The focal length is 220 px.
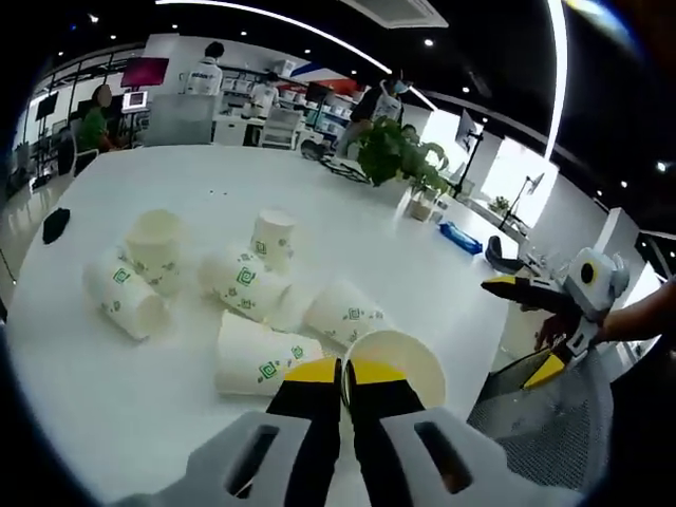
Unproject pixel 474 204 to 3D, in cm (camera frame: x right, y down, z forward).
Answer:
(212.1, -78.3, 309.9)

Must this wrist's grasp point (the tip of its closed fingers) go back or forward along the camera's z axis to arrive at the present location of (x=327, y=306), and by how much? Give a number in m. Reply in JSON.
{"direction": "forward", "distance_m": 0.092}

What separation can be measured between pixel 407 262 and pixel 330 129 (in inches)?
233.87

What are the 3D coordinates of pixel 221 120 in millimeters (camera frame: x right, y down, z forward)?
(-1462, -1582, 2041)

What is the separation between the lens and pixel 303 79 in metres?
4.614

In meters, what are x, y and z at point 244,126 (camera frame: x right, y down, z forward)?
(-1.238, -1.588, 2.278)

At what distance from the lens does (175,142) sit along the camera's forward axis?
98.9 cm

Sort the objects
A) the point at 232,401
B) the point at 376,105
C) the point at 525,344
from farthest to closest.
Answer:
the point at 525,344 → the point at 376,105 → the point at 232,401

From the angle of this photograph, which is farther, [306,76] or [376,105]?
[306,76]

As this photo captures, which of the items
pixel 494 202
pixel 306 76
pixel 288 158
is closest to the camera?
pixel 288 158

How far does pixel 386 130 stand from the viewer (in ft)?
2.206

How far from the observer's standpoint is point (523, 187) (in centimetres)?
215.8

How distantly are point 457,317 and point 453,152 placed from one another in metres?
5.901

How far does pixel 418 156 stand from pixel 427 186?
0.113 metres

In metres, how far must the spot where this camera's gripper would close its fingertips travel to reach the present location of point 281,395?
0.060

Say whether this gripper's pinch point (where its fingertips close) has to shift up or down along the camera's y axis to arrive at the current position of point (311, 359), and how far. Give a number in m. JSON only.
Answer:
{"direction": "down", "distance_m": 0.034}

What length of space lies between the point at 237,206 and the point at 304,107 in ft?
18.280

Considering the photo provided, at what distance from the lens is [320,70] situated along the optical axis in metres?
4.625

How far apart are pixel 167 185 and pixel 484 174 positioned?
6.106m

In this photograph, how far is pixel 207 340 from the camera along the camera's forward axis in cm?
18.4

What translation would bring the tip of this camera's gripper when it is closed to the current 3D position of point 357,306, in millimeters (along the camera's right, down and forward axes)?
(17, 3, 94)

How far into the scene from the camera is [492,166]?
4.416 meters

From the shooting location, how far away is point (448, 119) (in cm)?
487.8

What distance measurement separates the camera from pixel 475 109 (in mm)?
3785

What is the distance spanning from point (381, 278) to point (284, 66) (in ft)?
19.349

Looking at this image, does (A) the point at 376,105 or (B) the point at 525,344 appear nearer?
(A) the point at 376,105
